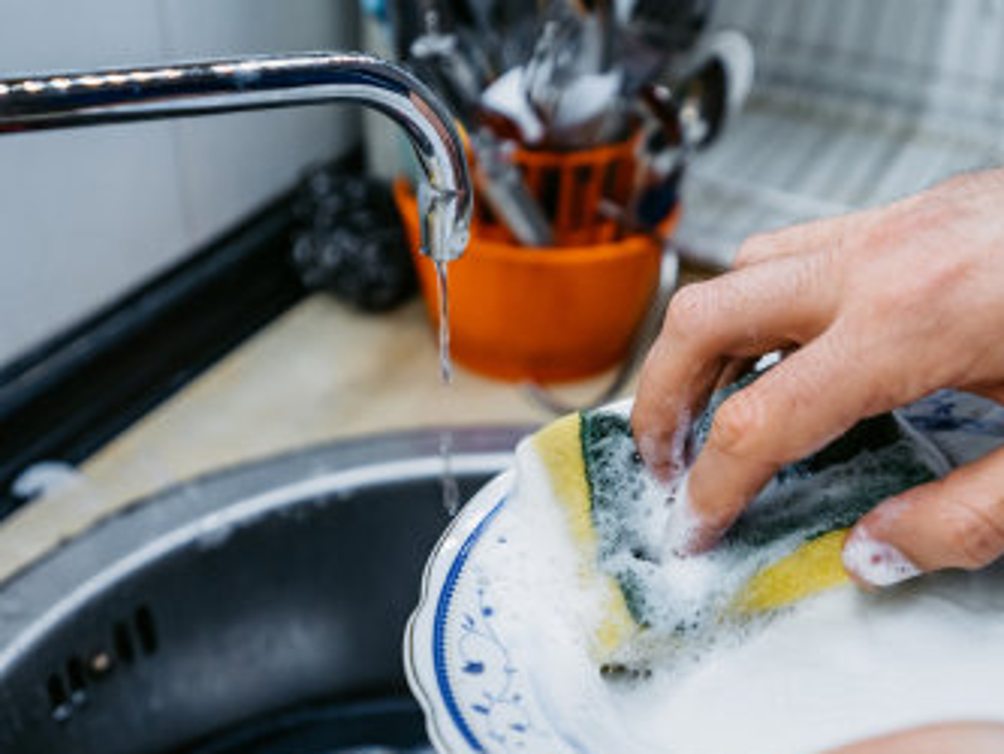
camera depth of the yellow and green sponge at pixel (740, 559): 438 mm
